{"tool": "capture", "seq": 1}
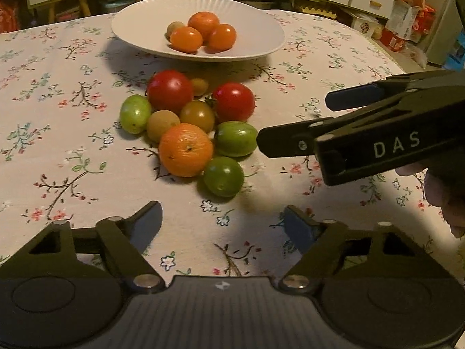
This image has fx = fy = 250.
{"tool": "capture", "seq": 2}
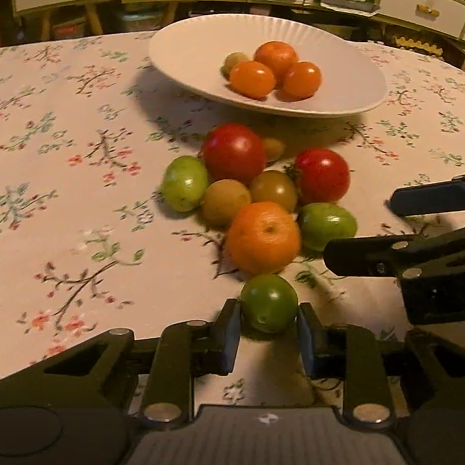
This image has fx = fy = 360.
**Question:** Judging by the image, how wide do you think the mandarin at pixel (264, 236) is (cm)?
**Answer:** 3.5

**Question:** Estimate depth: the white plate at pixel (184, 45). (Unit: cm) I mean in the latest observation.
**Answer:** 28.5

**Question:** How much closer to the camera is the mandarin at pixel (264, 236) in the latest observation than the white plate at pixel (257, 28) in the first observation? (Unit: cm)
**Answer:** 14.1

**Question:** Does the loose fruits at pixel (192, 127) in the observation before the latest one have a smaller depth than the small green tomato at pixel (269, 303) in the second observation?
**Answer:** no

